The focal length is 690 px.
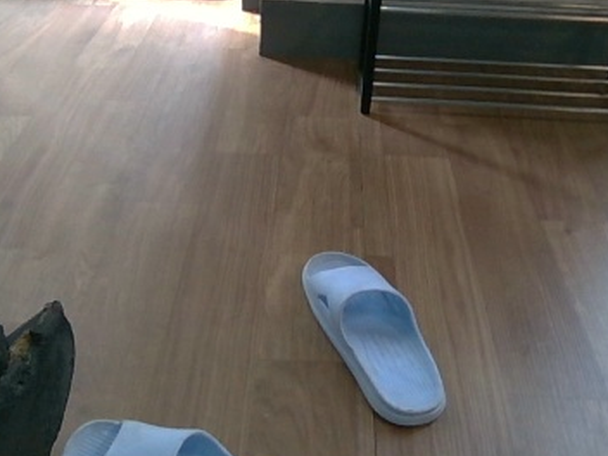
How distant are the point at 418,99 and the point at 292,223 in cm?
43.2

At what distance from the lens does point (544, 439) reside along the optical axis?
0.682m

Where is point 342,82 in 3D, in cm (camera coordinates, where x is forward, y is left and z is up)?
(129.0, -7.3, 27.6)

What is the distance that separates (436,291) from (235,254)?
25.2cm

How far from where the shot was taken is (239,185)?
3.290ft

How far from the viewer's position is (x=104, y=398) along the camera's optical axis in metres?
0.702

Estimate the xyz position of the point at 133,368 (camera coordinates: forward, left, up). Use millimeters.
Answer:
(733, 180, -148)

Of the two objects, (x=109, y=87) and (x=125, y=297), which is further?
(x=109, y=87)

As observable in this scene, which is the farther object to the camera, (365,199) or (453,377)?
(365,199)

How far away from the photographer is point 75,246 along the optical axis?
0.882 m

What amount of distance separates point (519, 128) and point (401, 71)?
283mm

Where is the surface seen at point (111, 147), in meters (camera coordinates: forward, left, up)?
(1.083, 0.306, 0.128)

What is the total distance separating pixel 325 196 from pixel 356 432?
392 mm

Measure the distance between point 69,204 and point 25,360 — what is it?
3.020 ft

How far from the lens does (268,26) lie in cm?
134.6

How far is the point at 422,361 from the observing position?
0.707 meters

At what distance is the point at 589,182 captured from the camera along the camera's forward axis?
1.033 metres

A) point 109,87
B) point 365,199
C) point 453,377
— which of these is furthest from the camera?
point 109,87

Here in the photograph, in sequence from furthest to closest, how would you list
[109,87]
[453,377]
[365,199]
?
[109,87], [365,199], [453,377]

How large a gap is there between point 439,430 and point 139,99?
2.640 ft

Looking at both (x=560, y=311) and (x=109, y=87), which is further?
(x=109, y=87)

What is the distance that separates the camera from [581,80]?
132.6cm

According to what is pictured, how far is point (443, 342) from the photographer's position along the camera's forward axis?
2.543ft
